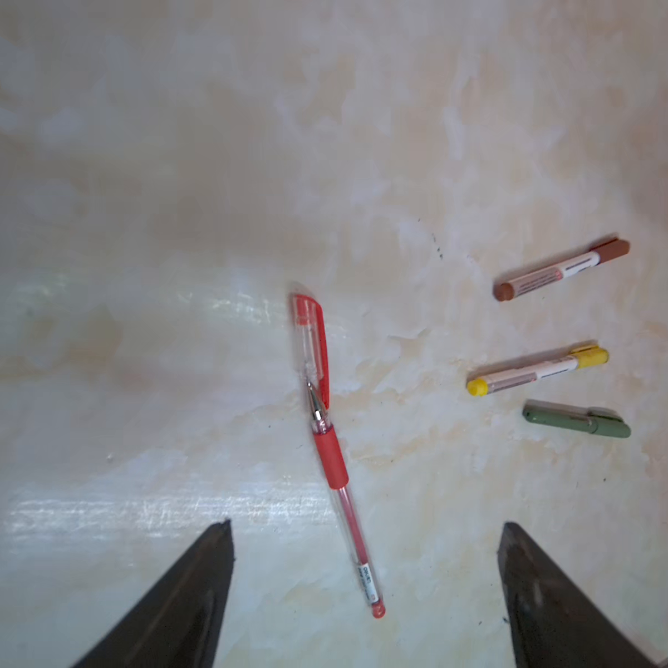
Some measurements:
From the tips of the fingers, how far forward along the approach axis is the red pen at (308, 314)? Roughly is fine.
Approximately 4 inches

For alignment with the red pen at (308, 314), would you move the gripper left or right?
Left

How far would my fingertips travel in a straight line to get to the yellow-ended pen at (590, 355)? Roughly is fine.
Approximately 10 inches

To aim at the red pen at (308, 314), must I shift up or down in what my camera sees?
Up

